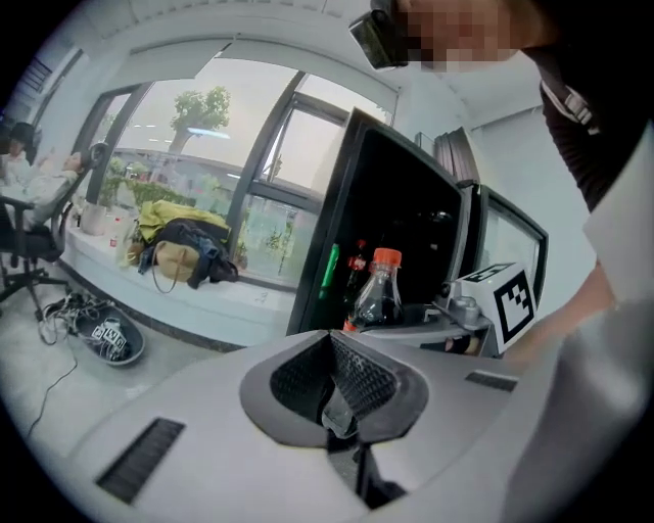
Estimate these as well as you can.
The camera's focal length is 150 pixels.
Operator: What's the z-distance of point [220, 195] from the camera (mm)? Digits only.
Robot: 879
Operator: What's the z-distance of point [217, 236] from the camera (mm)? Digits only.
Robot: 783
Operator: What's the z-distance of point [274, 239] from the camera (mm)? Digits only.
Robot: 1032
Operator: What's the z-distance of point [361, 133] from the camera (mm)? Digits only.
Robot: 221
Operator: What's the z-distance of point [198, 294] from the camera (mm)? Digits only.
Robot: 663
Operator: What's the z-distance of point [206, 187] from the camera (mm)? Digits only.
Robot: 867
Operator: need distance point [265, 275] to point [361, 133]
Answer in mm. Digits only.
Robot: 1024
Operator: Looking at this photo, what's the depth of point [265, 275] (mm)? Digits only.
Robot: 1050
